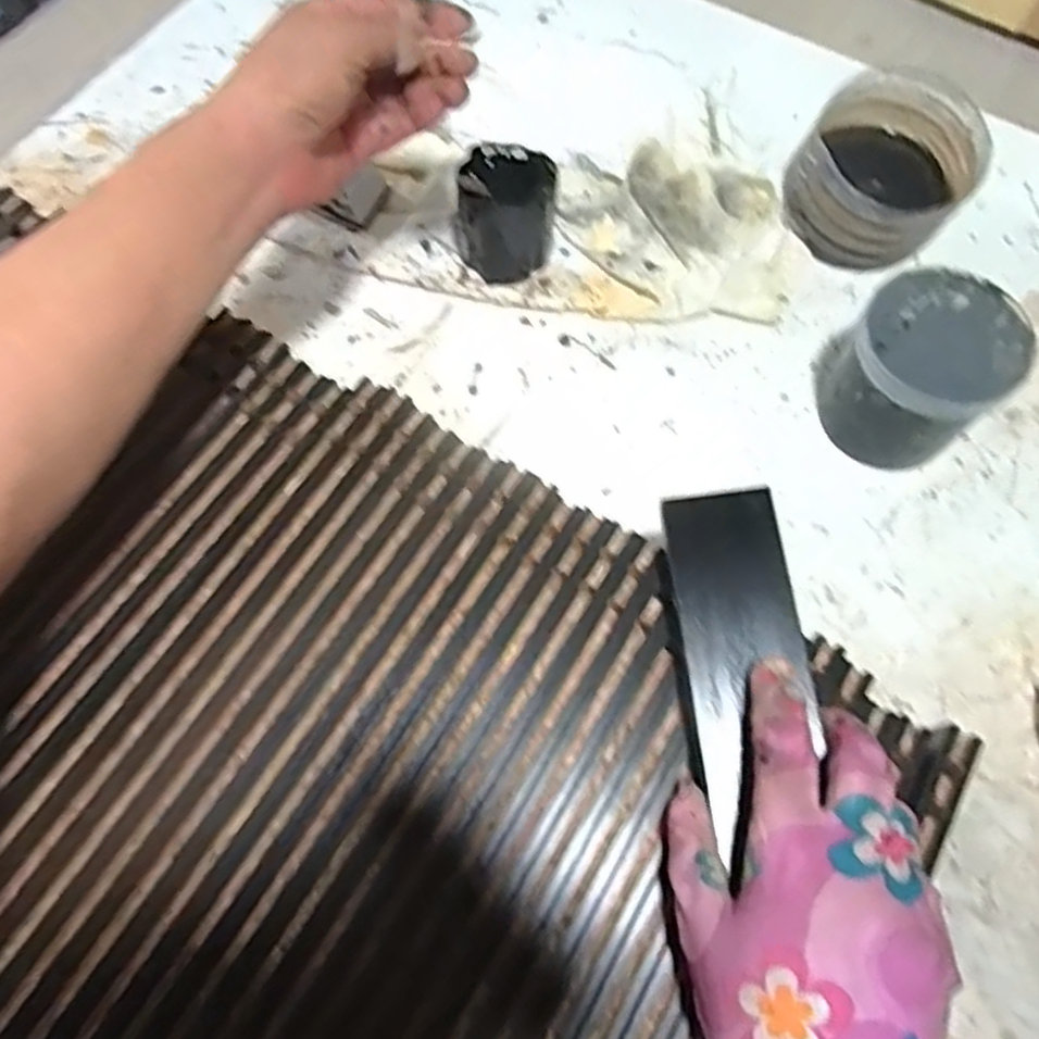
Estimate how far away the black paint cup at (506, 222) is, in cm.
47.5
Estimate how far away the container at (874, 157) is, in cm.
48.3
